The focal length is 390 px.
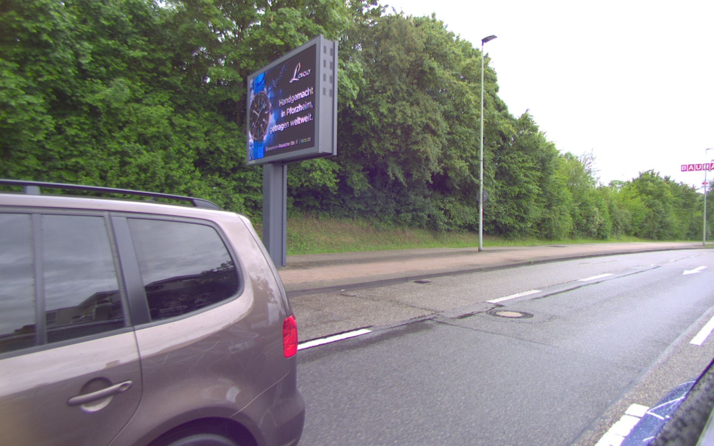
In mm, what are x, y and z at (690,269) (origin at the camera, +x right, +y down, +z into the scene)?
(12343, 1661, 14630)

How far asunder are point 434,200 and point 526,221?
37.7 feet

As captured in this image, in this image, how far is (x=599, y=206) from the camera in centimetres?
4041

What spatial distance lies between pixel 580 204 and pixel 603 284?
30629mm

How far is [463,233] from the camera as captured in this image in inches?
1059

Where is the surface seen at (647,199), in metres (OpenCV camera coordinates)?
(39.13, -3.03, 53.02)

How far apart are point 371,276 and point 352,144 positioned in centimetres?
1040

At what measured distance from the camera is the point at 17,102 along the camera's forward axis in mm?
9118

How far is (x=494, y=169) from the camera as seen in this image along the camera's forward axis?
28.5 meters

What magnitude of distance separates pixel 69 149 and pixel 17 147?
51.2 inches

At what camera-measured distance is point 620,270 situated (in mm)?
14304

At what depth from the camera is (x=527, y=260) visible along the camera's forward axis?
15987mm

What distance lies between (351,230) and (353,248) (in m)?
3.19

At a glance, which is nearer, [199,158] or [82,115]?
[82,115]

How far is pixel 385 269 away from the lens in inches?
461

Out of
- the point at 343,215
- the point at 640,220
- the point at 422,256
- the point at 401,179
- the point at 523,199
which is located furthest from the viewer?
the point at 640,220

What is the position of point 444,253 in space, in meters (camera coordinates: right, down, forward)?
(3.86, 1.30, 17.19)

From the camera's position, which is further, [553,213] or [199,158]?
[553,213]

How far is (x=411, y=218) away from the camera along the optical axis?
24.0 metres

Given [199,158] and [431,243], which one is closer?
[199,158]

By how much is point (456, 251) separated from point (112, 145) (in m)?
14.2

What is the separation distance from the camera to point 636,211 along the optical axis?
163ft

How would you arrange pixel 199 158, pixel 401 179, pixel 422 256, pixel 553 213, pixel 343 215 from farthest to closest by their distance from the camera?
pixel 553 213 > pixel 343 215 > pixel 401 179 > pixel 199 158 > pixel 422 256
